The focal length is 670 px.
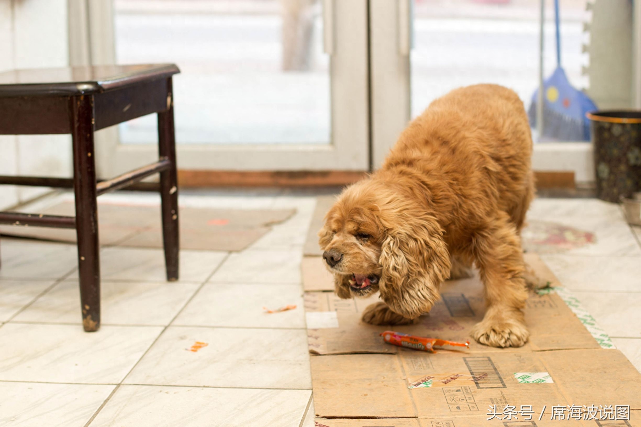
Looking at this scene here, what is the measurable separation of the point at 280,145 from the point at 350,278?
236 centimetres

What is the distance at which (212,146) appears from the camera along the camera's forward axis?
4.31 meters

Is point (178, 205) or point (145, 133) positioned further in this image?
point (145, 133)

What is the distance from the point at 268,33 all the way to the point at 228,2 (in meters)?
0.33

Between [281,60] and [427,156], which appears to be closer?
[427,156]

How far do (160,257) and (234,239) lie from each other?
39 centimetres

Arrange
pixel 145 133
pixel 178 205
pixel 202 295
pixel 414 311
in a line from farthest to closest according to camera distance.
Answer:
pixel 145 133 → pixel 178 205 → pixel 202 295 → pixel 414 311

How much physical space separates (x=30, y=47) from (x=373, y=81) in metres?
2.03

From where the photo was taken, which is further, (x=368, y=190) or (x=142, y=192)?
(x=142, y=192)

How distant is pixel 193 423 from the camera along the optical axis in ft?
5.72

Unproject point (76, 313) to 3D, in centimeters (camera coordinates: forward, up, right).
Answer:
(246, -37, -90)

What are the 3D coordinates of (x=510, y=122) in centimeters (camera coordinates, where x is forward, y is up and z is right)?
(237, 32, 67)

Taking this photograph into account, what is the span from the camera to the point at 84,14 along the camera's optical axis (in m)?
4.18

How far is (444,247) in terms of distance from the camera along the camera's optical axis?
6.64 feet

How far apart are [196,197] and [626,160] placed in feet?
8.21

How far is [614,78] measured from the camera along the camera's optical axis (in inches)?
160

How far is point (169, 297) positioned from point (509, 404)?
1.39 meters

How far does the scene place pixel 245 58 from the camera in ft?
14.3

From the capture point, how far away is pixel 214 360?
2098 mm

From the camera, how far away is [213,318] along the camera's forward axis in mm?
2424

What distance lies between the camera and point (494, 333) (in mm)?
2125

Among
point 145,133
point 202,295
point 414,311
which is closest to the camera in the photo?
point 414,311

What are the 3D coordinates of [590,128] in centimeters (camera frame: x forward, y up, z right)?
(408, 52, 165)
